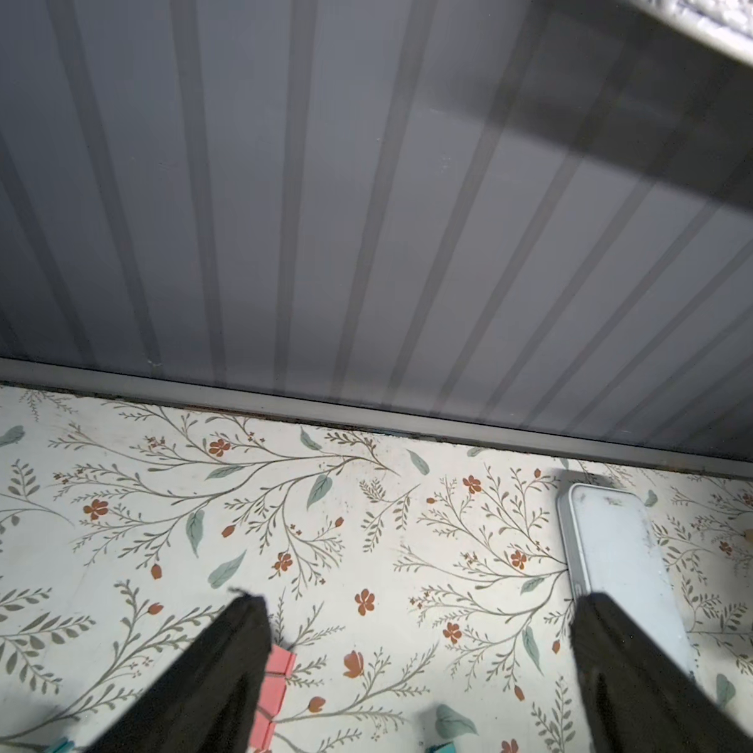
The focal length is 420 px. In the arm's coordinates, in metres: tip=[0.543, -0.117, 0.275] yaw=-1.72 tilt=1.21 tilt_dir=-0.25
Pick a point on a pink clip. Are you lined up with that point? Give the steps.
Pink clip: at (277, 684)
Where the gripper would land if lowered straight down: (314, 723)
Gap right in the image ≈ -0.029 m
Gap up in the image ≈ 0.018 m
Image right, in the arm's axes = (cos(yaw), sin(yaw)) = (cos(-1.72), sin(-1.72)) = (-0.149, -0.989)
Image up, in the arm's axes = (-sin(yaw), cos(yaw)) = (0.989, -0.149)
Move = gap right × image right + gap up × image up = -0.029 × (-0.149, -0.989) + 0.018 × (0.989, -0.149) = (0.022, 0.026) m
New position = tip + move = (0.543, -0.117) + (0.022, 0.026) = (0.565, -0.091) m
Length of the move = √(0.022² + 0.026²) = 0.034 m
Lined up (within 0.02 m)? 0.034 ≥ 0.02, so no
